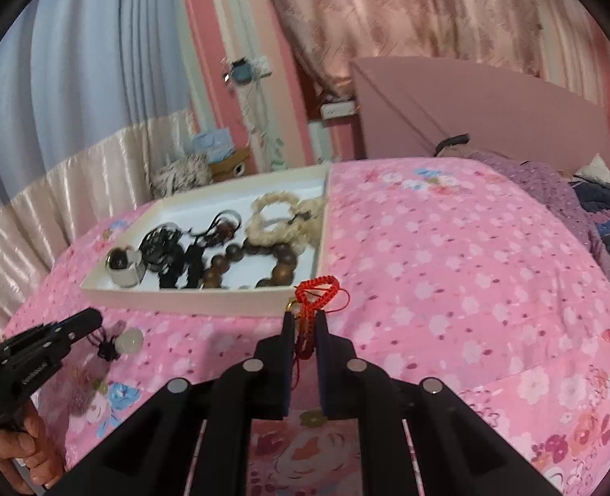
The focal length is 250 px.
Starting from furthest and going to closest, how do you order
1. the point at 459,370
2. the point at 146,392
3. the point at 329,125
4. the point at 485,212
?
1. the point at 329,125
2. the point at 485,212
3. the point at 146,392
4. the point at 459,370

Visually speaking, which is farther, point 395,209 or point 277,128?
point 277,128

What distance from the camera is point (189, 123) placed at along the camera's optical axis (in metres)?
1.036

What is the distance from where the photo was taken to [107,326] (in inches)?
8.07

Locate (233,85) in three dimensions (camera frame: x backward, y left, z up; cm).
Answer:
(-92.9, 32.6, 74.5)

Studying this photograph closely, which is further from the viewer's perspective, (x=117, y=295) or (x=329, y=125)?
(x=329, y=125)

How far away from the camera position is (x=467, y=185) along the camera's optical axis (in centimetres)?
28.9

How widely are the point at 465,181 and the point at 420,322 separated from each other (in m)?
0.262

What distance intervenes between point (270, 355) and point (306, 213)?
0.181 m

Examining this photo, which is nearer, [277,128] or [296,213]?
[296,213]

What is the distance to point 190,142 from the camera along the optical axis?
1067 mm

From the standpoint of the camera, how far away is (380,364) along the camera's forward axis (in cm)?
13.4

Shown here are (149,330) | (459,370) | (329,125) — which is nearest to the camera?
(459,370)

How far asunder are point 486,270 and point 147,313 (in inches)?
12.71

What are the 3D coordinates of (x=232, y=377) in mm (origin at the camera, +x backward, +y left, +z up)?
(-66, 22, -39)

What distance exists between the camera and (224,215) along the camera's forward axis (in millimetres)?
352

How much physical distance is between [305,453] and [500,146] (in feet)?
4.177

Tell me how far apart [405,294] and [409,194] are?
0.159 metres

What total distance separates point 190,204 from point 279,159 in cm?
78.8

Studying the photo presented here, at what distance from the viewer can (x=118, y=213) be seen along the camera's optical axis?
2.107 ft

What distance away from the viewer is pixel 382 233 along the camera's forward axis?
0.235 meters

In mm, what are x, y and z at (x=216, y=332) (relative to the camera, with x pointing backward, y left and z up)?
(-184, 71, -68)

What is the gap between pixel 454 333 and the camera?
136 millimetres
